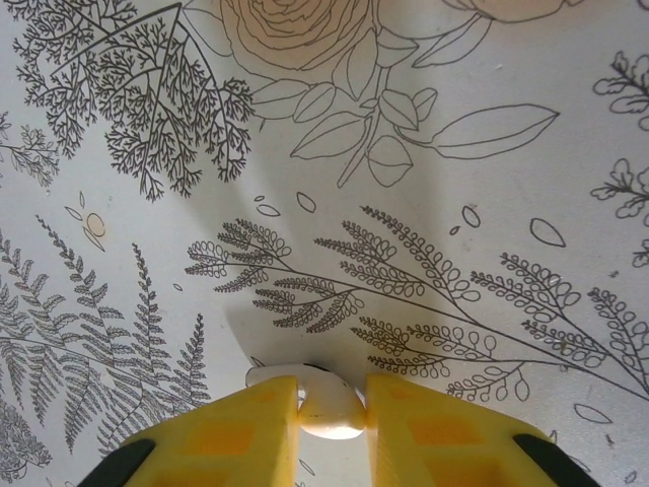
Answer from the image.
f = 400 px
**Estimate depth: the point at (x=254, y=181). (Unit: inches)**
3.6

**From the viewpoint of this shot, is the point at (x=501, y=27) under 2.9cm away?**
No.

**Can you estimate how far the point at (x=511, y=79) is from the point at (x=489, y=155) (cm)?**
1.3

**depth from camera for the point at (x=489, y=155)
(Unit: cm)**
7.1

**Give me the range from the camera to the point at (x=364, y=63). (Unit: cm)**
7.5

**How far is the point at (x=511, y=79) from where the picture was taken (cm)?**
6.6

